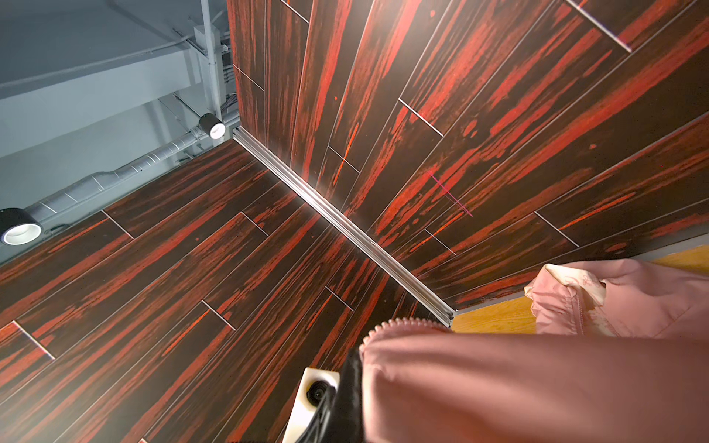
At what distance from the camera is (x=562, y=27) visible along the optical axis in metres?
0.319

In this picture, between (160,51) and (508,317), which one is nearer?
(508,317)

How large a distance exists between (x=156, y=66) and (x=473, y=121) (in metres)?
2.470

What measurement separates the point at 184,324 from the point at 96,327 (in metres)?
0.160

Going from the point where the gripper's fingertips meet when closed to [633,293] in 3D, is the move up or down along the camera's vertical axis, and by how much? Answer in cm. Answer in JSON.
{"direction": "down", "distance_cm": 4.7}

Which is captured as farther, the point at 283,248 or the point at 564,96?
the point at 283,248

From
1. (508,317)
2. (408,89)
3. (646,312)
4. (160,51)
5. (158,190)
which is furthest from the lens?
(160,51)

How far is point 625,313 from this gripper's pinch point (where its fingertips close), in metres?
0.453

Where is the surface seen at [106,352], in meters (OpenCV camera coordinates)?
(-0.533, 0.261, 0.519)

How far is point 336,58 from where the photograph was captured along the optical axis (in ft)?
1.660

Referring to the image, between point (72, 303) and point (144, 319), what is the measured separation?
13.7cm

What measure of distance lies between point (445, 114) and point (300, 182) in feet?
1.779

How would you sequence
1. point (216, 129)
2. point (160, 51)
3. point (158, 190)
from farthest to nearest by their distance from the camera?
point (216, 129), point (160, 51), point (158, 190)

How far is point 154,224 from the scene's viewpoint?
0.655 meters

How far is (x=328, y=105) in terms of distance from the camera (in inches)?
23.24

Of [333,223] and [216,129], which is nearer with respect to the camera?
[333,223]

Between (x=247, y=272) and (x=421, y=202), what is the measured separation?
50.4cm

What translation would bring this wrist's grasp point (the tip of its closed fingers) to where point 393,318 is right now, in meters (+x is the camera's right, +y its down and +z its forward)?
(0.105, 0.246, 0.703)

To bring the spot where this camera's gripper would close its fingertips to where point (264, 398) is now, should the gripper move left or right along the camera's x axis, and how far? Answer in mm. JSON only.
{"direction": "left", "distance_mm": 228}

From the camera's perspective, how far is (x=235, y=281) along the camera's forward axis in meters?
0.670

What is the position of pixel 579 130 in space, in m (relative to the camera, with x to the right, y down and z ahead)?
(0.327, -0.125, 0.373)

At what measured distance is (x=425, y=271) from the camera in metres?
0.798

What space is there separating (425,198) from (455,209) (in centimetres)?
7.3

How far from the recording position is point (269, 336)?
25.32 inches

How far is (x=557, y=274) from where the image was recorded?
1.342 feet

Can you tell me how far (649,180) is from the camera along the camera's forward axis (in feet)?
1.212

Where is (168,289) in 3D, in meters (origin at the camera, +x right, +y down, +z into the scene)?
(-0.470, 0.161, 0.605)
